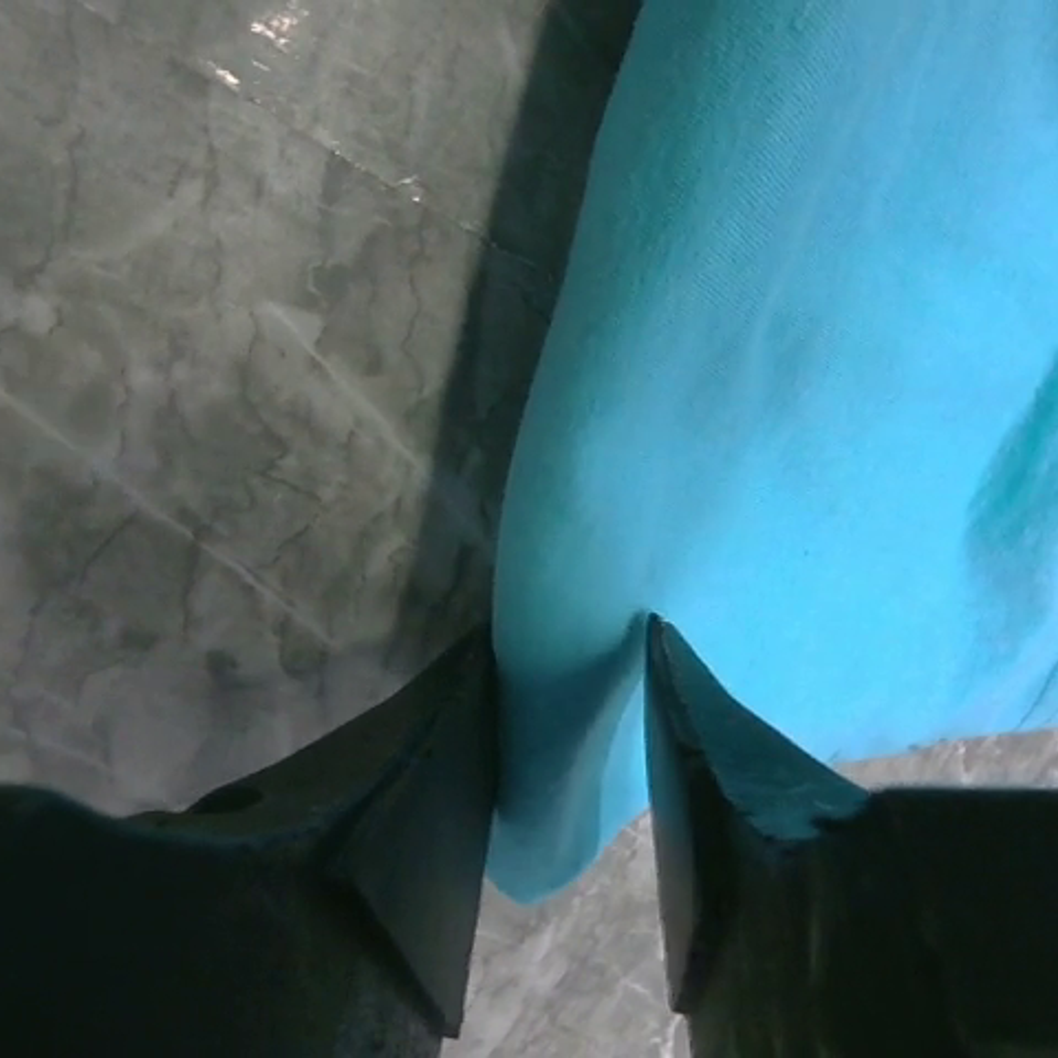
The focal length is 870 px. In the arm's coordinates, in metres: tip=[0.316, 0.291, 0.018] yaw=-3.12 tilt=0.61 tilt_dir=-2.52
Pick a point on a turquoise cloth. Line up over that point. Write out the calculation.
Turquoise cloth: at (911, 402)
Going straight down, the gripper lands at: (572, 632)
Error right in the picture ≈ 0.069 m
Error up in the picture ≈ 0.030 m
Picture right, in the arm's axes = (cos(yaw), sin(yaw)) = (cos(-3.12), sin(-3.12)) = (-1.000, -0.022)
Picture up, in the arm's axes = (-sin(yaw), cos(yaw)) = (0.022, -1.000)
Move = error right × picture right + error up × picture up = 0.069 × (-1.000, -0.022) + 0.030 × (0.022, -1.000) = (-0.068, -0.032) m
New position = tip + move = (0.316, 0.291) + (-0.068, -0.032) = (0.248, 0.259) m
Distance to move = √((-0.068)² + (-0.032)²) = 0.075 m
Lined up already (within 0.02 m)? 0.075 ≥ 0.02, so no
